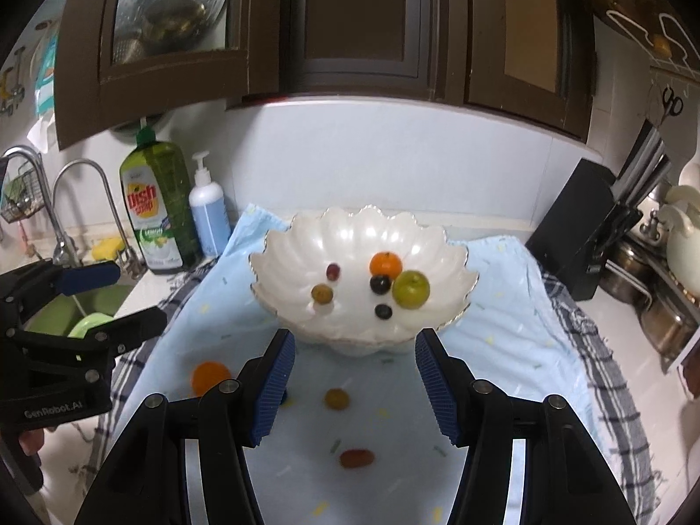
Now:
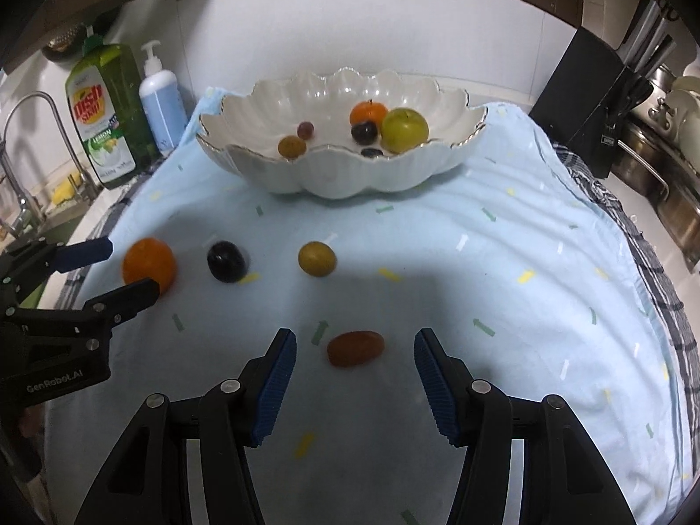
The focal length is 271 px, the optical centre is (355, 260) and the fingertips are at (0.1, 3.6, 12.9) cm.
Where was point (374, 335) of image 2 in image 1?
[371, 452]
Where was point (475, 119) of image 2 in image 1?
[467, 286]
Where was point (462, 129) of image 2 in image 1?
[456, 291]
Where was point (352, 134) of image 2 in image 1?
[370, 284]
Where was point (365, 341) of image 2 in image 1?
[365, 455]
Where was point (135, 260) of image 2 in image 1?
[203, 379]
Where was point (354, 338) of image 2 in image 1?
[358, 453]
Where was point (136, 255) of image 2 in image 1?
[204, 376]
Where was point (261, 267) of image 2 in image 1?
[294, 397]
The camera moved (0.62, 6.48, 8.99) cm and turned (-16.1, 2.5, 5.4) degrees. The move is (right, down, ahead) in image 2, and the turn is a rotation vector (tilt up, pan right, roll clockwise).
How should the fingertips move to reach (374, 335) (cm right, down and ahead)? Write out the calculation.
In image 1: (371, 452)
Lens distortion: too large to triangulate
Depth by eye ≈ 13.6 cm
Right of the camera = (x − centre x) × depth / focal length = (374 − 355) × 13.6 / 271 = 1.0 cm
Down from the camera = (y − centre y) × depth / focal length = (335 − 260) × 13.6 / 271 = 3.8 cm
Offset = (right, down, depth) − fingertips = (1.0, 3.8, 13.6) − (0.1, 3.6, 12.9) = (0.9, 0.2, 0.7) cm
Between the fingers? maybe
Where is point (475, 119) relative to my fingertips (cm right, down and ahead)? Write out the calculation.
In image 1: (467, 286)
Lens distortion: too large to triangulate
Depth by eye ≈ 20.9 cm
Right of the camera ≈ 11.2 cm
Down from the camera ≈ -13.1 cm
Offset = (right, down, depth) − fingertips = (11.2, -13.1, 20.9) − (0.1, 3.6, 12.9) = (11.1, -16.7, 8.0) cm
Between the fingers? no
